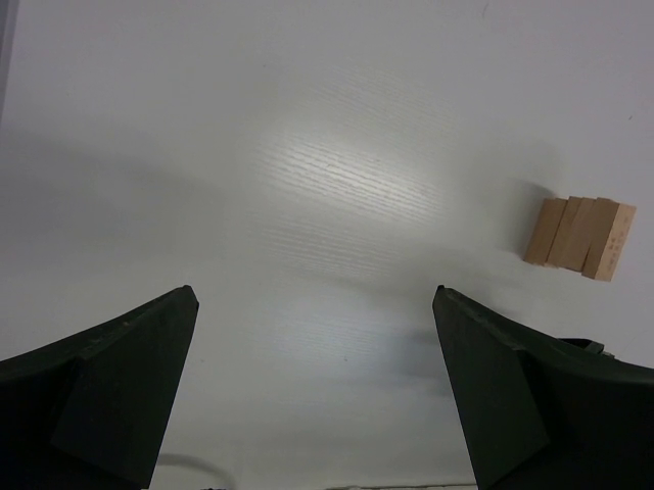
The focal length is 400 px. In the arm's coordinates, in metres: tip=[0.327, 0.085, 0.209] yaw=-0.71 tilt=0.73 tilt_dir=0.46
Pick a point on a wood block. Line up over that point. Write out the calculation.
Wood block: at (553, 208)
Going straight down, the gripper lands at: (243, 220)
Error right in the image: about 0.330 m
Error up in the image: about -0.005 m (measured parallel to the ground, though from here the point appears above the landing spot)
Image right, in the arm's axes = (cos(yaw), sin(yaw)) = (cos(-0.71), sin(-0.71)) = (0.758, -0.652)
Image up, in the arm's axes = (-sin(yaw), cos(yaw)) = (0.652, 0.758)
Move = error right * image right + error up * image up = 0.330 * (0.758, -0.652) + (-0.005) * (0.652, 0.758) = (0.247, -0.219) m
Goal = tip + move = (0.327, 0.085) + (0.247, -0.219) = (0.574, -0.134) m
Distance to move = sqrt(0.247^2 + (-0.219)^2) = 0.330 m
Lined up before the move (within 0.02 m)? 0.330 >= 0.02, so no
